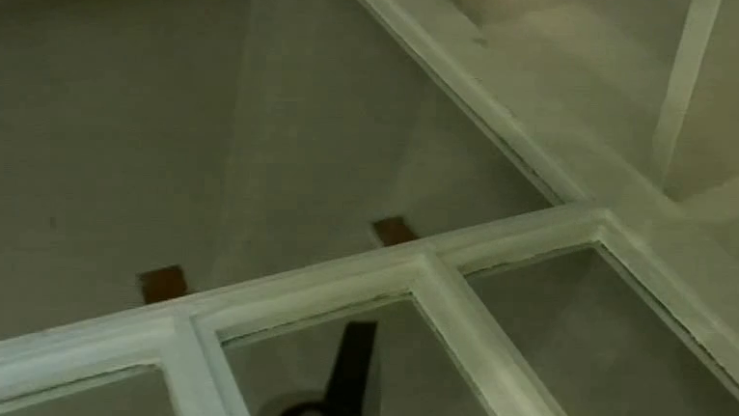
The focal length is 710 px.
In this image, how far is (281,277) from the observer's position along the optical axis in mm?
366

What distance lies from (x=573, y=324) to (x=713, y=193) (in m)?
0.20

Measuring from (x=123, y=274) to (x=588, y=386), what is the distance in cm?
25.2

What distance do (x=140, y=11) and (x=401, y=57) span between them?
0.24 m

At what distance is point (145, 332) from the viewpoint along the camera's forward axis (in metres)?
0.33

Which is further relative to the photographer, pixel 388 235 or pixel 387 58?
pixel 387 58

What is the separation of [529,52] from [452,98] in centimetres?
13.2

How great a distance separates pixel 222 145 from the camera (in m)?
0.51

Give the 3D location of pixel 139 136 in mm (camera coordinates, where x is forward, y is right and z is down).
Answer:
(512, -157, -49)

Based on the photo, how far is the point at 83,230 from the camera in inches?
16.87

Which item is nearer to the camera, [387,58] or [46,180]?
[46,180]

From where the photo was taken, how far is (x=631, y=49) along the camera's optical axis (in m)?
0.66

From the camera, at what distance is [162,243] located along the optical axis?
0.42 m

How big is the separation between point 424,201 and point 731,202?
22.9 centimetres

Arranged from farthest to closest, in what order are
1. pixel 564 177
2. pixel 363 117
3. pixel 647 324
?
pixel 363 117, pixel 564 177, pixel 647 324

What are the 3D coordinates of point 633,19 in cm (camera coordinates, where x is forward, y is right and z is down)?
(70.4, 26.6, -19.0)

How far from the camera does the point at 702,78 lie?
42.3 cm

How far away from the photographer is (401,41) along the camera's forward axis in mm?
614

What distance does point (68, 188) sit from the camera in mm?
459

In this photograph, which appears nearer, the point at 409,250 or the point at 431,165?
the point at 409,250

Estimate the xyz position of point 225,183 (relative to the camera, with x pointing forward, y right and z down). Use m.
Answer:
(0.473, -0.092, -0.015)

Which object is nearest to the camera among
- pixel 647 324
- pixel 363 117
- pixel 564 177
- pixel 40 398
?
pixel 40 398

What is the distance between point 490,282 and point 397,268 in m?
0.05
